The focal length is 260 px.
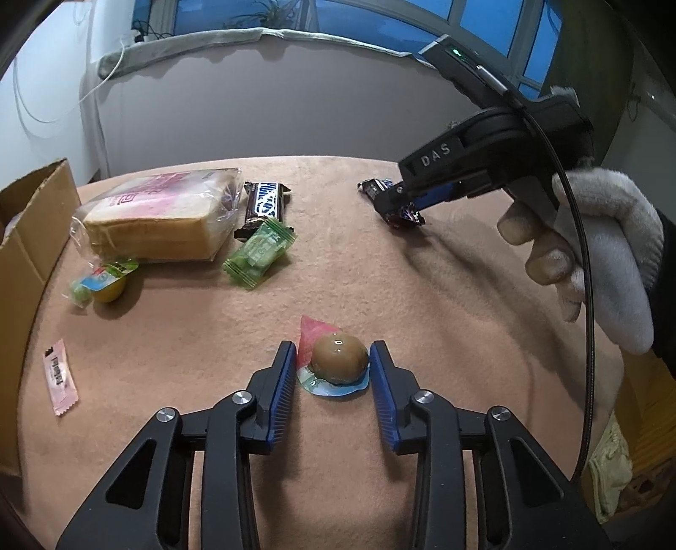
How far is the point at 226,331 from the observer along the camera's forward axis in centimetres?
13.0

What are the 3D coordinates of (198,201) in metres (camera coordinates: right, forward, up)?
(-0.082, 0.138, 0.048)

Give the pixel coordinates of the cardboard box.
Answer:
(25,254)

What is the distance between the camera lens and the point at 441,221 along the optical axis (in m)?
0.247

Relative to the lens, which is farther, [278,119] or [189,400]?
[278,119]

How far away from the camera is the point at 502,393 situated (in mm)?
130

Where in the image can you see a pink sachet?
(59, 383)

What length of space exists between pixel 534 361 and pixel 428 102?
818 millimetres

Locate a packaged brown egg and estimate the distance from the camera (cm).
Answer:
(339,362), 11.4 cm

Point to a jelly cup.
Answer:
(105, 284)

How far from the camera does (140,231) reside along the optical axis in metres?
0.120

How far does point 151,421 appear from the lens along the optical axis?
59 mm

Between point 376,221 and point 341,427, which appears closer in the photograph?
point 341,427

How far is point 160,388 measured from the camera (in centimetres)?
9.9

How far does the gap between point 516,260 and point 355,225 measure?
186 mm

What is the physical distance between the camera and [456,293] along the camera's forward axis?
182mm

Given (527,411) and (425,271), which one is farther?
(425,271)

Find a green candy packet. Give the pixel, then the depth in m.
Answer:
(260, 254), 0.156 m

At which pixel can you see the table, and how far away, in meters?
(422,296), 0.173 meters

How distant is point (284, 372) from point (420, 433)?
5.7 centimetres

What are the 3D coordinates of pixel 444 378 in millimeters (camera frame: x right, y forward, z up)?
(64, 133, -56)

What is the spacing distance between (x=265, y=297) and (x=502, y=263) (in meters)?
0.226

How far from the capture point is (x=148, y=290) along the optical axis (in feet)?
0.438
